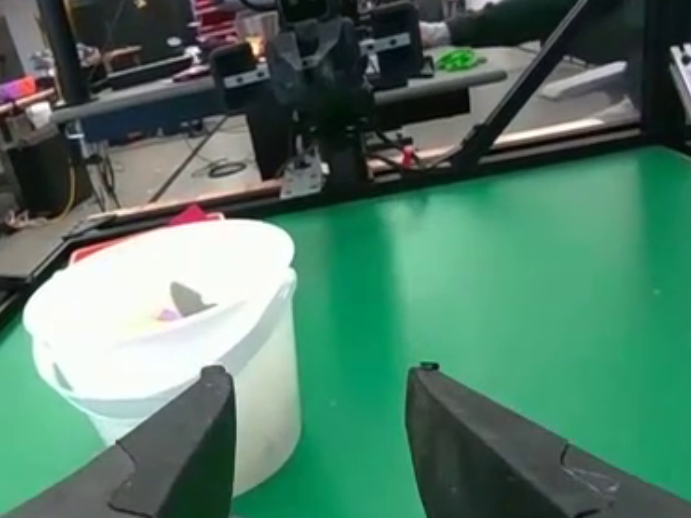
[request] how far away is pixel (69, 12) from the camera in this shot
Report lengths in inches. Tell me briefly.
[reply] Pixel (69, 12) lies at roughly 40.7 in from the camera.
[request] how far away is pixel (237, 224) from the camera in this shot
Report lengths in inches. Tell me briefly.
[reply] From where the picture was taken, pixel (237, 224) is about 14.5 in away.
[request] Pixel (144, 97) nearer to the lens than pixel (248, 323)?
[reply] no
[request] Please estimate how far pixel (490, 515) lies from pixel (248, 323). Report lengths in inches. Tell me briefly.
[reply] Measured point to point, pixel (490, 515) and pixel (248, 323) are 8.3 in apart.
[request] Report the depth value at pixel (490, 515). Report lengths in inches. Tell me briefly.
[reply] Pixel (490, 515) sits 3.0 in from the camera.
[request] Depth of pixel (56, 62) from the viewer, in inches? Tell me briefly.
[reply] From where the picture was taken, pixel (56, 62) is about 41.1 in away.
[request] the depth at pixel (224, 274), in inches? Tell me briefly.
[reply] In this image, the depth of pixel (224, 274) is roughly 15.1 in.
